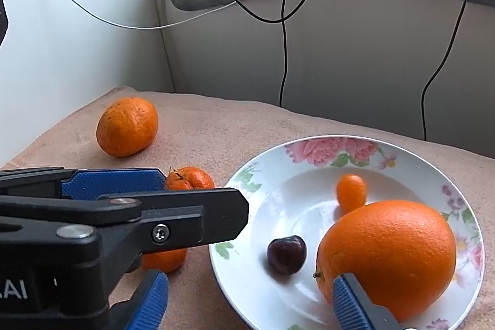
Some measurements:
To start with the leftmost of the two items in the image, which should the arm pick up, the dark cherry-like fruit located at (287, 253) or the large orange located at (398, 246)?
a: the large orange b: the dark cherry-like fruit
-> b
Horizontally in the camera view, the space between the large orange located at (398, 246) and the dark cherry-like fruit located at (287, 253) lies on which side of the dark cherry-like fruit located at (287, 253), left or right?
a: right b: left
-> a
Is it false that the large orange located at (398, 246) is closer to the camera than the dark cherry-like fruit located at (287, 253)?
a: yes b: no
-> b
